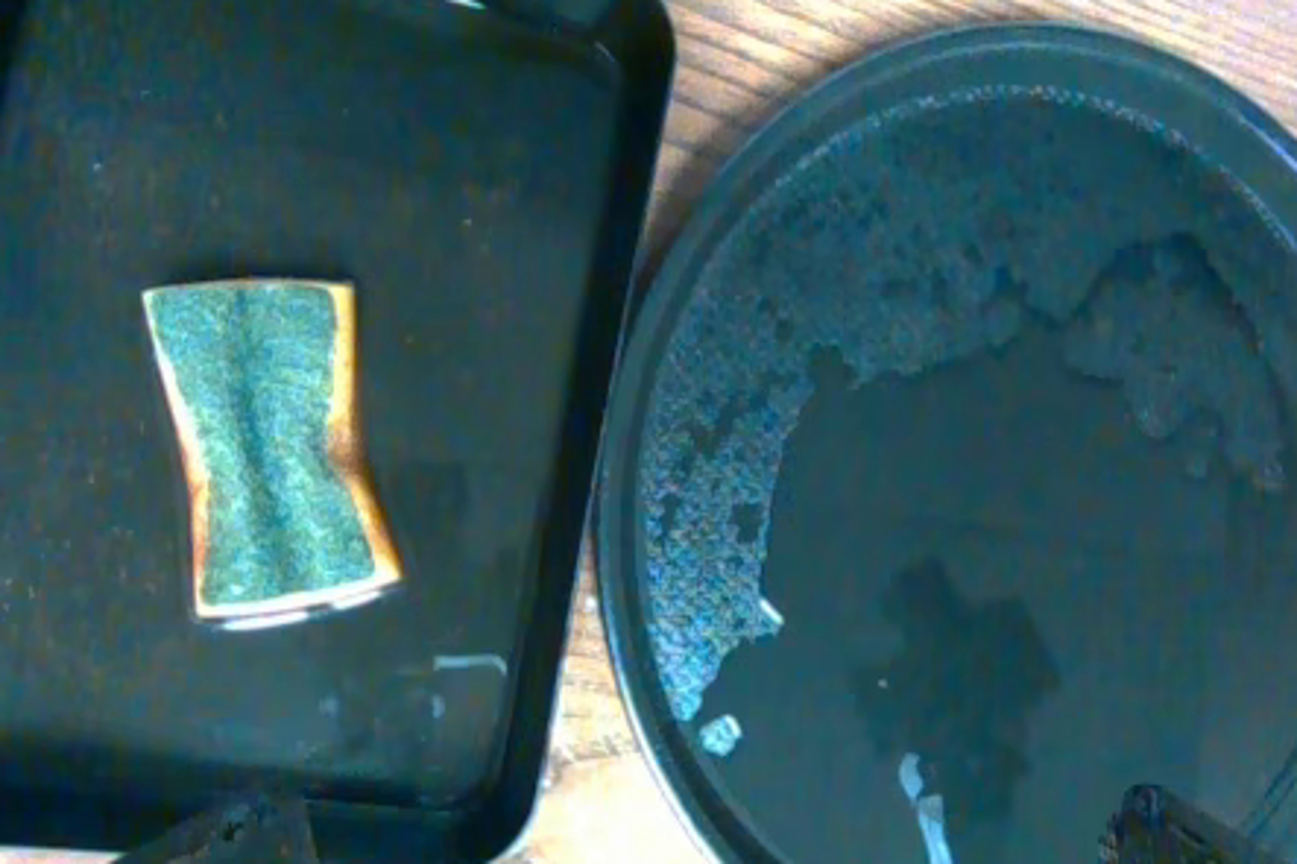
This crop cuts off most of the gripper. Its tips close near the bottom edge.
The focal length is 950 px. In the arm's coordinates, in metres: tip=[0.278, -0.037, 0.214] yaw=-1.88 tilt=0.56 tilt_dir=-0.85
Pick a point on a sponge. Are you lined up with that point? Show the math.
Sponge: pixel (256, 335)
Going straight down, the gripper lands at: (491, 612)
Gap right in the image ≈ -0.066 m
Gap up in the image ≈ 0.080 m
Image right, in the arm's axes = (cos(yaw), sin(yaw)) = (cos(-1.88), sin(-1.88)) = (-0.304, -0.953)
Image up, in the arm's axes = (-sin(yaw), cos(yaw)) = (0.953, -0.304)
Move = gap right × image right + gap up × image up = -0.066 × (-0.304, -0.953) + 0.080 × (0.953, -0.304) = (0.096, 0.039) m
Target = tip + move = (0.278, -0.037) + (0.096, 0.039) = (0.374, 0.002) m
Distance to move = √(0.096² + 0.039²) = 0.104 m
Lined up (within 0.02 m)? 0.104 ≥ 0.02, so no
